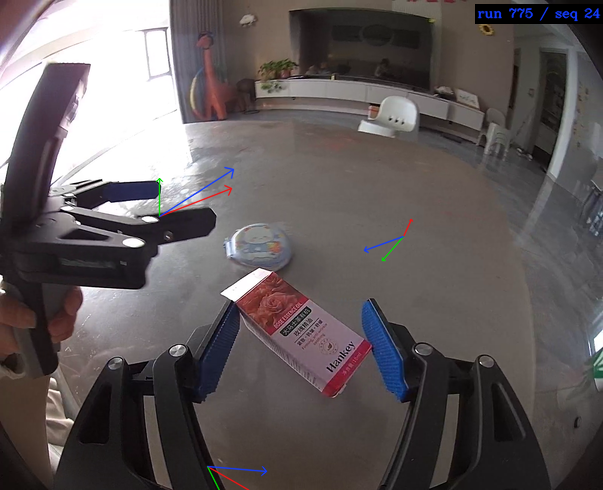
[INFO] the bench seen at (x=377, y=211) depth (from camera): 256 millimetres
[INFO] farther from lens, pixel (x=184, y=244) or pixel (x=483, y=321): pixel (x=184, y=244)
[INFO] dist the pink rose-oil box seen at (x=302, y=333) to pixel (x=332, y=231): 147 millimetres
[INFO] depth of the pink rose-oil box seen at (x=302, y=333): 100 millimetres
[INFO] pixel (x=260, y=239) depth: 197 millimetres
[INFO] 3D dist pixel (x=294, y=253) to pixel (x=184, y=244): 117 millimetres
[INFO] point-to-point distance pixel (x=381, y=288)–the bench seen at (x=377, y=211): 111 millimetres
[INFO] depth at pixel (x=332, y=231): 232 millimetres
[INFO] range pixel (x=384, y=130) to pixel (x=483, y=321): 1216 millimetres
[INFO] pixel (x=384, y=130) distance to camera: 1091 millimetres
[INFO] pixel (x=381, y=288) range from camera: 179 millimetres
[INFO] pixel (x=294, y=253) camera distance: 210 millimetres
